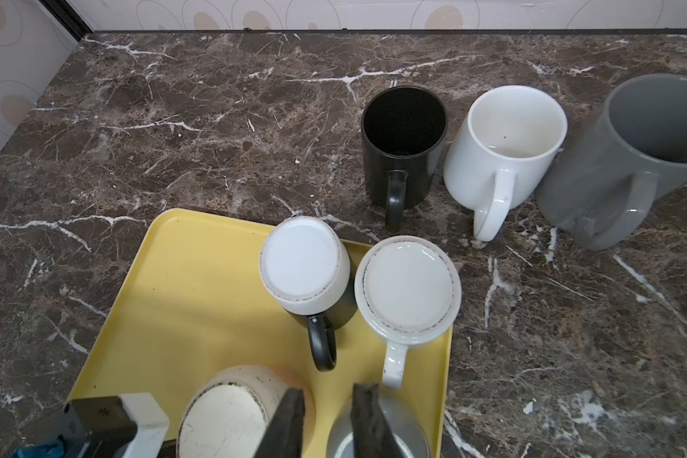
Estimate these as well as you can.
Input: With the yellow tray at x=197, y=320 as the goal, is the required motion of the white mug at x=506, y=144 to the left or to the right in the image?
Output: left
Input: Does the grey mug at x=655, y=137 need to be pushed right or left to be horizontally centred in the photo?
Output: left
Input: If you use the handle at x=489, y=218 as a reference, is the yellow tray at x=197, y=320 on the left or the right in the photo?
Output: left
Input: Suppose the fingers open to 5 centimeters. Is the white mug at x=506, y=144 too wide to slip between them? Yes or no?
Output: yes
